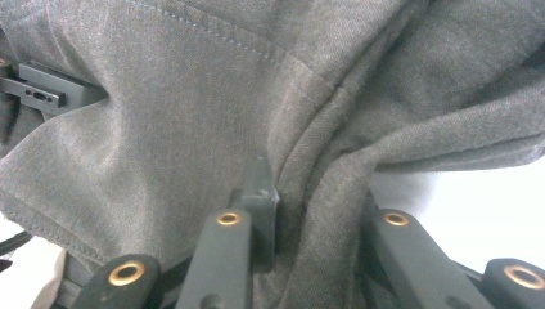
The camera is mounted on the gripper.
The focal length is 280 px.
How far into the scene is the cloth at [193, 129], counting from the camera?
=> Its depth is about 4.4 inches.
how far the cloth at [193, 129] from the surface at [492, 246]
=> Straight line: 5.4 inches.
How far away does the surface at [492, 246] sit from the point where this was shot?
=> I'd say 4.7 inches.
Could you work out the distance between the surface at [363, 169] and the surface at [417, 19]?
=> 1.7 inches
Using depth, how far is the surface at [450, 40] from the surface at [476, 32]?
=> It's about 0.2 inches.
